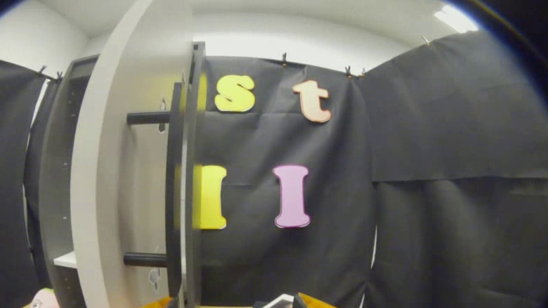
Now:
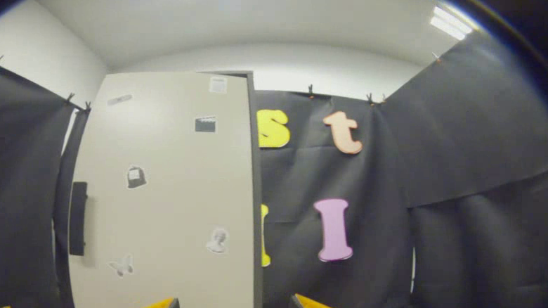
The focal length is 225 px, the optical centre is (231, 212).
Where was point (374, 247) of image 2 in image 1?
[334, 217]
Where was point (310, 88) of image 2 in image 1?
[283, 56]
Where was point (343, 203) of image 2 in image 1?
[304, 171]
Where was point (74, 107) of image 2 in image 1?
[45, 78]
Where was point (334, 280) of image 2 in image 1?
[288, 248]
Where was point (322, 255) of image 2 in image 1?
[279, 221]
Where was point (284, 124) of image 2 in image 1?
[250, 90]
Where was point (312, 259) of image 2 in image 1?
[267, 225]
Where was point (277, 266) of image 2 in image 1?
[231, 229]
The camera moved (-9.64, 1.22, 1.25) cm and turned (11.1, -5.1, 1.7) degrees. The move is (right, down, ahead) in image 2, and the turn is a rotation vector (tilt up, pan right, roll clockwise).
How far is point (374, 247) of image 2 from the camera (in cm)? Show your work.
Same point in image 1: (334, 217)
Lens distortion: too large to triangulate
Estimated depth: about 82.5 cm
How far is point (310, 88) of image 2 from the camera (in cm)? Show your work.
Same point in image 1: (283, 56)
Lens distortion: too large to triangulate
Estimated depth: about 98.4 cm
